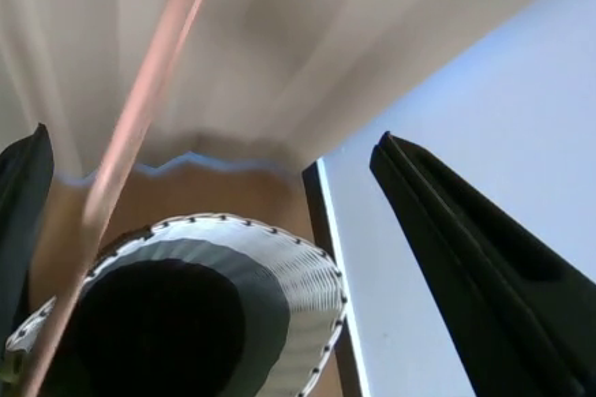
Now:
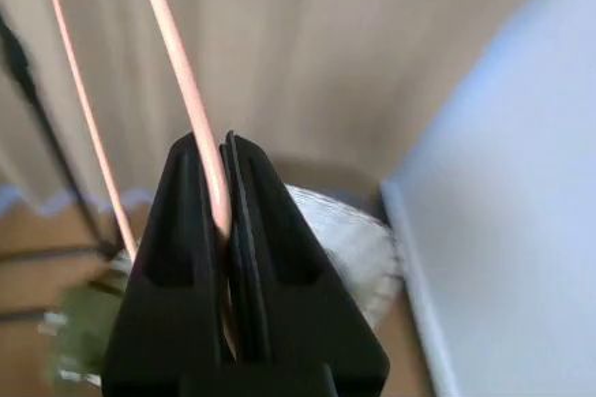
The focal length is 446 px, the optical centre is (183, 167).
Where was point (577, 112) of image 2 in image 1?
[568, 151]
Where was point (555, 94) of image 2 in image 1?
[544, 122]
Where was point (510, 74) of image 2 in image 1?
[492, 81]
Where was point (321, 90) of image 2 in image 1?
[270, 76]
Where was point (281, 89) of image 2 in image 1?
[223, 75]
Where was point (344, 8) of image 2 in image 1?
out of view
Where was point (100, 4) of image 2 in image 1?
out of view
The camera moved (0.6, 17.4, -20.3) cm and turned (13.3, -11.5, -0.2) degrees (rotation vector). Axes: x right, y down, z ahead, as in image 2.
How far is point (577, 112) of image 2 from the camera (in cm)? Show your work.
Same point in image 1: (568, 151)
Lens distortion: too large to triangulate
Depth ≈ 62.9 cm
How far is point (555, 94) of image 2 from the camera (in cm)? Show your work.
Same point in image 1: (544, 122)
Lens distortion: too large to triangulate
Depth ≈ 66.2 cm
